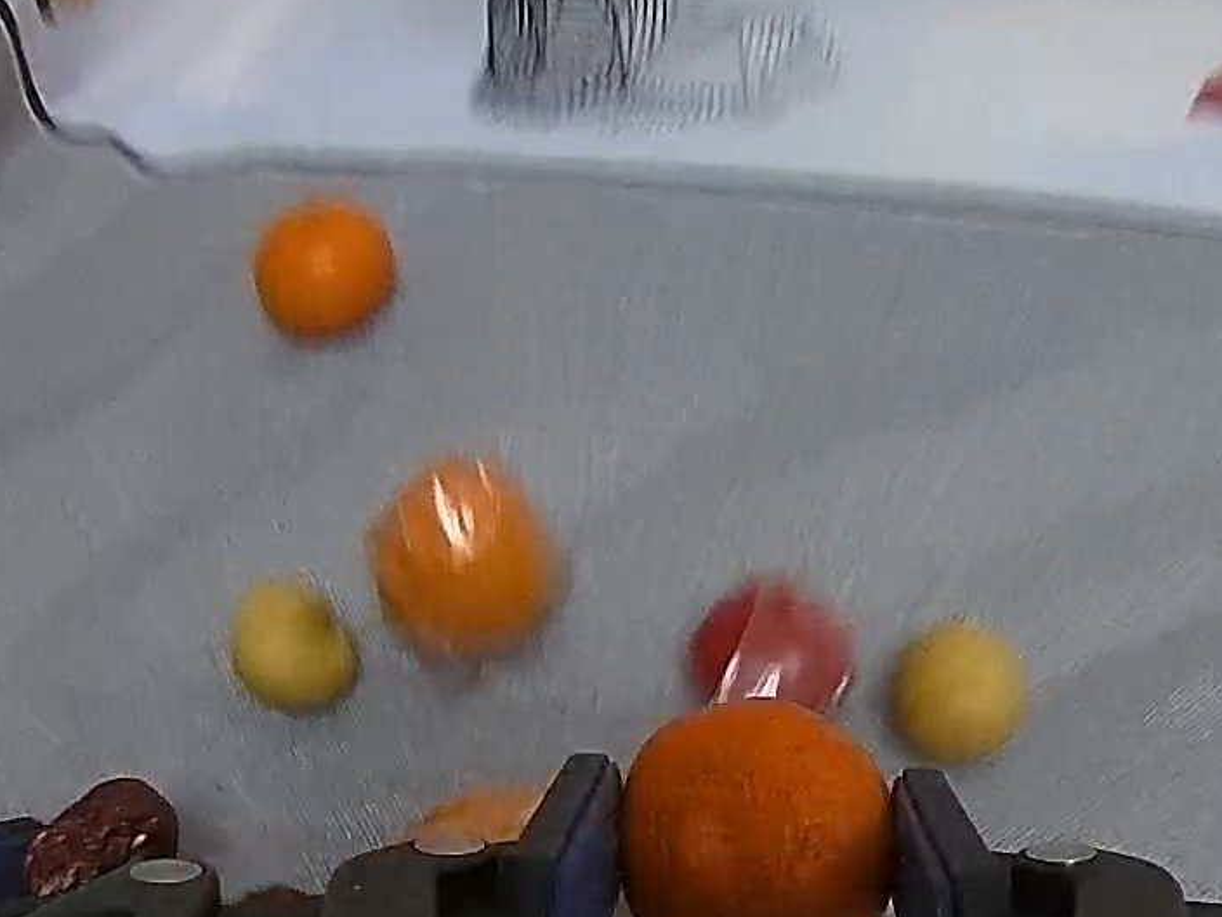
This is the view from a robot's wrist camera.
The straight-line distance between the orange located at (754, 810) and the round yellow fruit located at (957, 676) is 5 in.
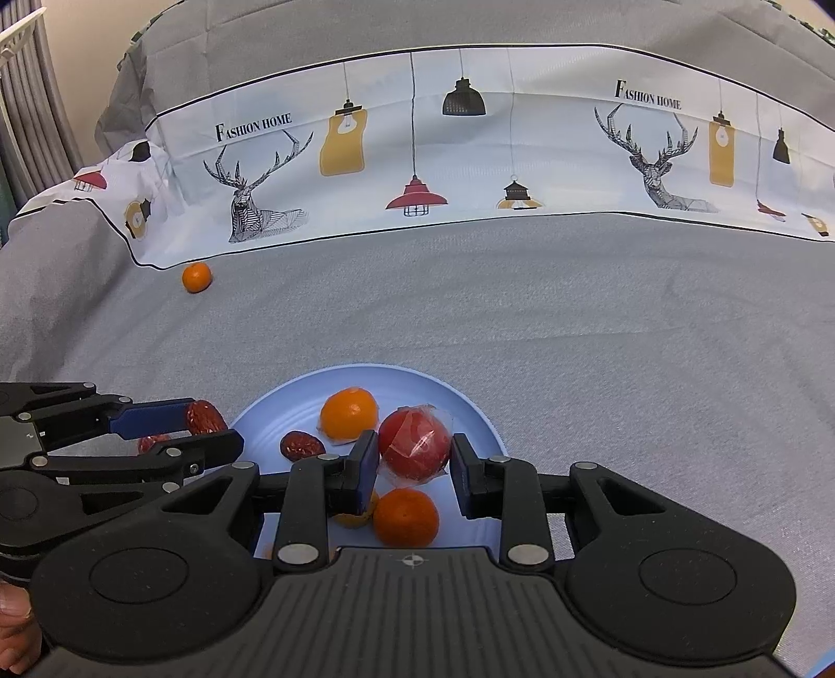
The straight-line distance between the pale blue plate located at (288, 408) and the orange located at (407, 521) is 5 in.
